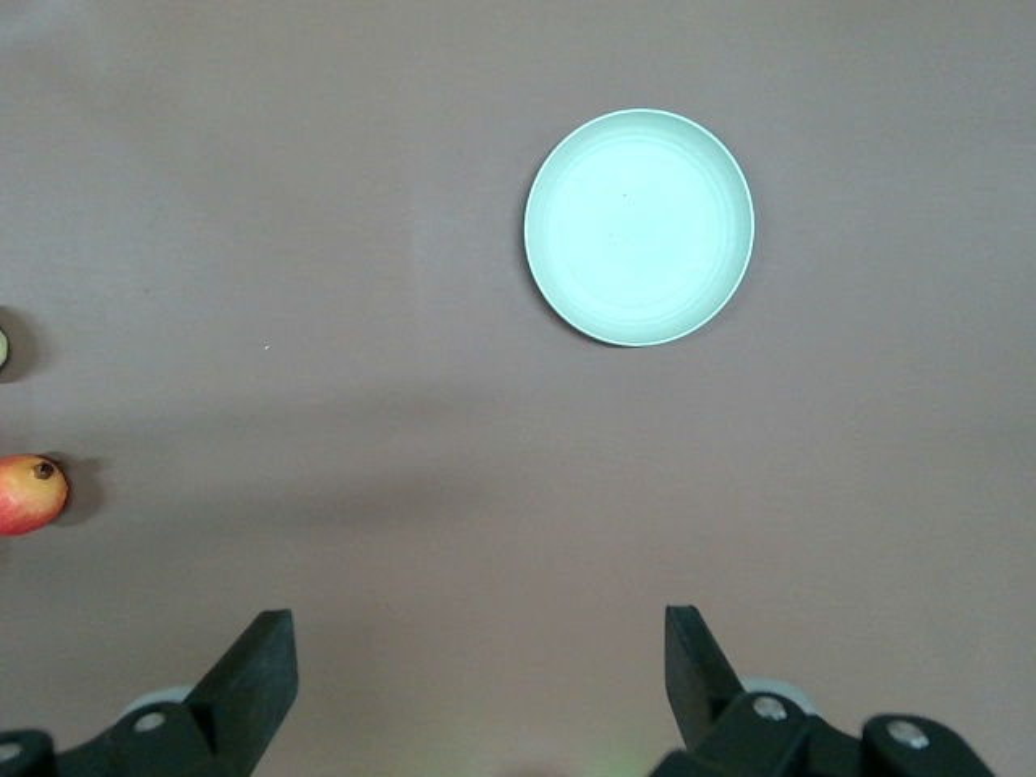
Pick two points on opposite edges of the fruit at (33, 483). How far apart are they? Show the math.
Actual size ≈ 7.2 cm
Edges: (33, 455), (33, 530)
Size in pixels = 530 - 455 = 75 px
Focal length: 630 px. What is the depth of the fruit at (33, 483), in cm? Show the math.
Distance from the camera = focal length · actual size / size in pixels = 630 · 7.2 / 75 = 60.5 cm
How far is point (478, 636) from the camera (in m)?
0.681
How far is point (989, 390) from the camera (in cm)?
66.0
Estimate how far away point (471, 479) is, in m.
0.657
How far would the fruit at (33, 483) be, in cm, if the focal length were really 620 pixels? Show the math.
Distance from the camera = focal length · actual size / size in pixels = 620 · 7.2 / 75 = 59.5 cm
